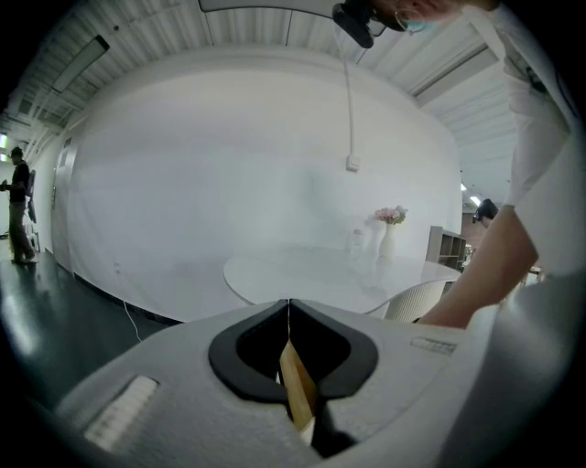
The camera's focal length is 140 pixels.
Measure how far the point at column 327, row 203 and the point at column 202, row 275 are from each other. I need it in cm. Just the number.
92.6
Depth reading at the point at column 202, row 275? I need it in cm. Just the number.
77.9
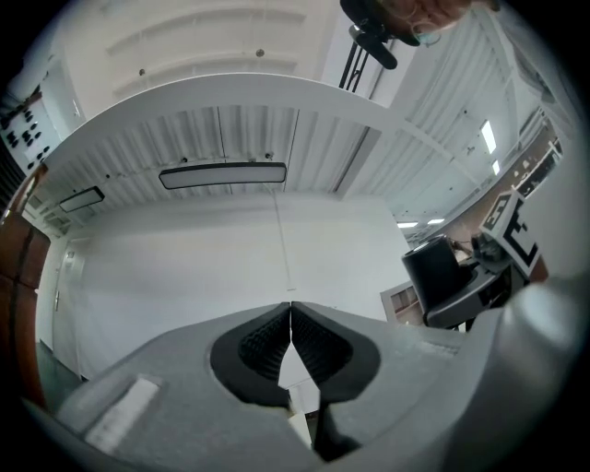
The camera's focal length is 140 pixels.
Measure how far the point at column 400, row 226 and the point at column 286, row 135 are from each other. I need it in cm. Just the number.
313.0
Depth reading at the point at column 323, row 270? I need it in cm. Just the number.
147.1
